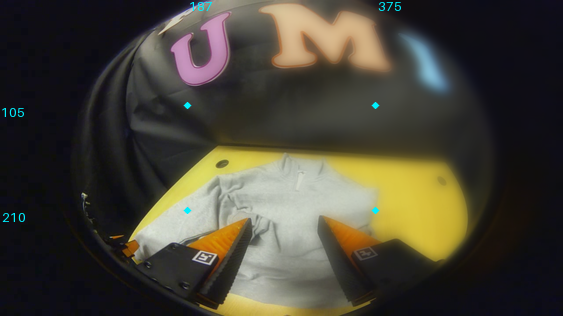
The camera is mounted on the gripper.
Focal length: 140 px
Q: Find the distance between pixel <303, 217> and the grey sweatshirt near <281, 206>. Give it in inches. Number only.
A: 2.4
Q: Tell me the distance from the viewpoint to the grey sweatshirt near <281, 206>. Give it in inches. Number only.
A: 12.4
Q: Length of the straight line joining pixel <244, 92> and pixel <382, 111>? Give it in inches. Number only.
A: 17.3
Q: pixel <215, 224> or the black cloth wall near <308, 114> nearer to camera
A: pixel <215, 224>
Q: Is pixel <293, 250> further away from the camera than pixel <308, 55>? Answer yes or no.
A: No
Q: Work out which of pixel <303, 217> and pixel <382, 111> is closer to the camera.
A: pixel <303, 217>
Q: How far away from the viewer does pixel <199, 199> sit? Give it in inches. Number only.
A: 13.4
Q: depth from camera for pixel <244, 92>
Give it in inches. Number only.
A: 15.3
